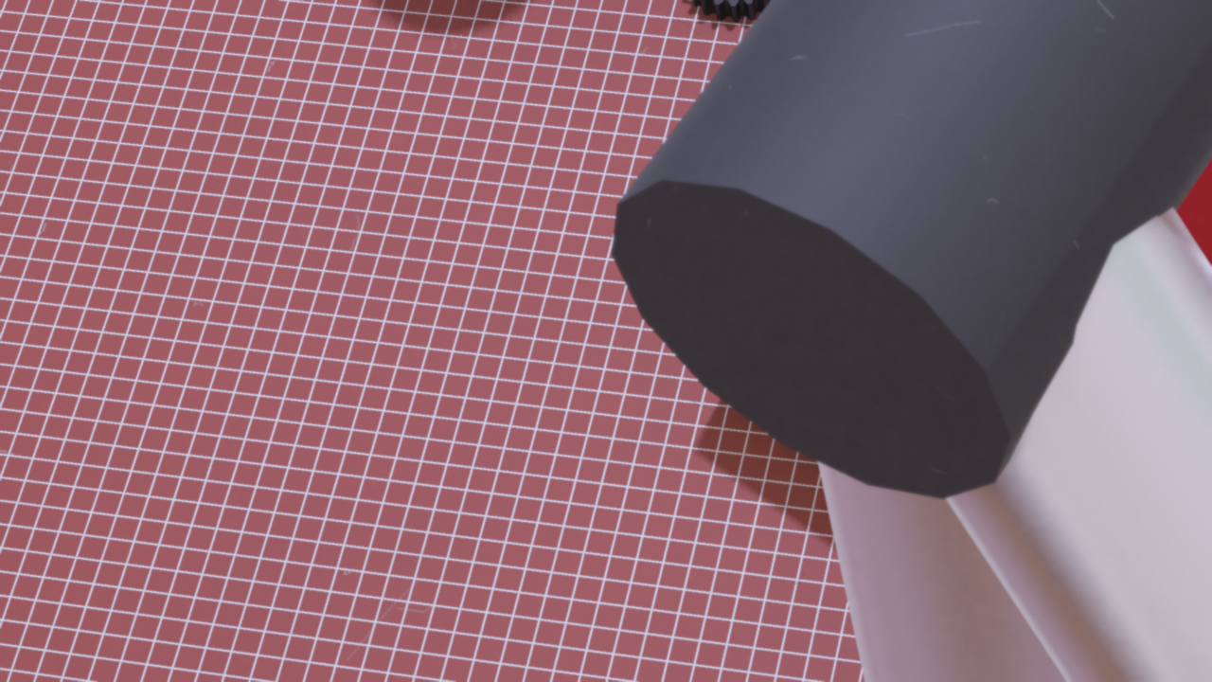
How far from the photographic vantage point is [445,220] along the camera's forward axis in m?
1.31

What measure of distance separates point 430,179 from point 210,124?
8.7cm

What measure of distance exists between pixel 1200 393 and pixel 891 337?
0.06 meters

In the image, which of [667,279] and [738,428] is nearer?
[667,279]

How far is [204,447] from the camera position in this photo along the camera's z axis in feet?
4.16

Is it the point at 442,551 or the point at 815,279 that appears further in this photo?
the point at 442,551

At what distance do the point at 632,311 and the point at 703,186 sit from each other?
23.16 inches

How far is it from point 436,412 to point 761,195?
1.941 ft

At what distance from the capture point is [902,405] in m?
0.71

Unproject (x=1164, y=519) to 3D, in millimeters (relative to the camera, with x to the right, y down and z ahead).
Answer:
(106, 34, 712)

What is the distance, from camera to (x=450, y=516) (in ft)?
4.07

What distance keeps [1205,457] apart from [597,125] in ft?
2.07

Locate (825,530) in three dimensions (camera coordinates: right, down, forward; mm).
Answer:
(71, 62, 1219)

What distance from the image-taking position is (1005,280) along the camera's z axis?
2.249 ft

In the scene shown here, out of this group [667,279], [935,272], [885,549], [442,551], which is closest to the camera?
[935,272]

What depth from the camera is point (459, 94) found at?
1339mm

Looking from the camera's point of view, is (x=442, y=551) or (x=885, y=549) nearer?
(x=885, y=549)

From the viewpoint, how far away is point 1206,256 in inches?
42.54

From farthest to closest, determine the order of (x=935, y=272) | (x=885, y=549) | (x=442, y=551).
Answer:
(x=442, y=551) > (x=885, y=549) > (x=935, y=272)

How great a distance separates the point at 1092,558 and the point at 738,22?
2.114ft

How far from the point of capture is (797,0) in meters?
0.72

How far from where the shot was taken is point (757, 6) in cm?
134.0

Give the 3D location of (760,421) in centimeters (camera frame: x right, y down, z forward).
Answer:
(3.1, 1.6, 75.1)
